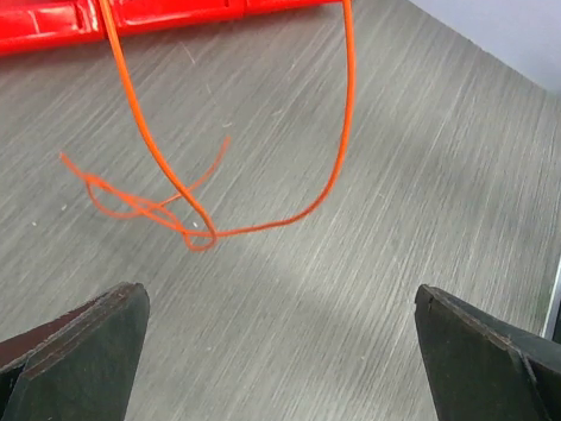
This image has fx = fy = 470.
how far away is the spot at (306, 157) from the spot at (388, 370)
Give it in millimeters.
184mm
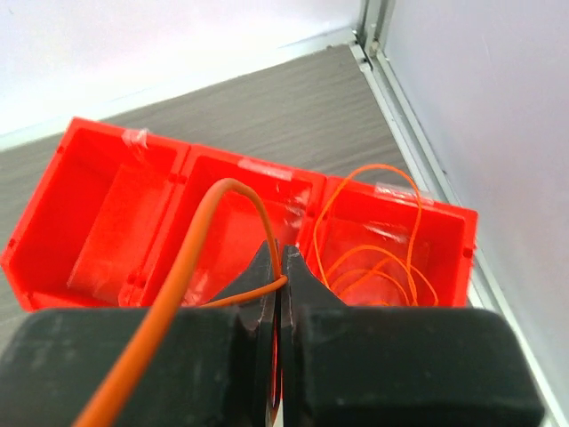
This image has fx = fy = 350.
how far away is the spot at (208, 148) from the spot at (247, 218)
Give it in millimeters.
89mm
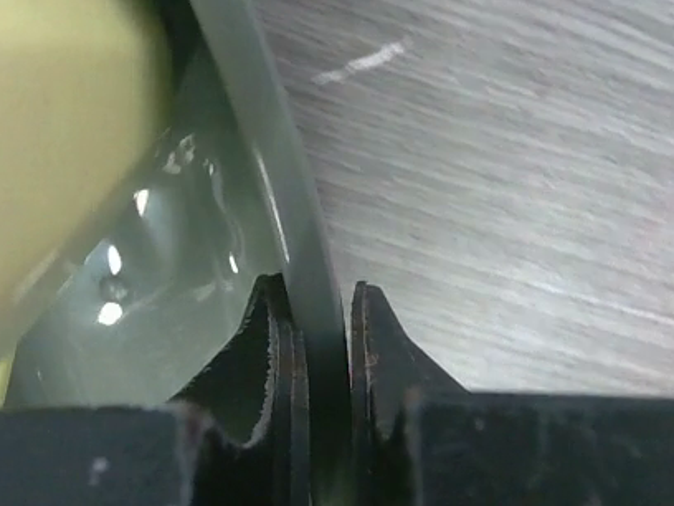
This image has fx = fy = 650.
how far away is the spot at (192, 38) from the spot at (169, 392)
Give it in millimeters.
100mm
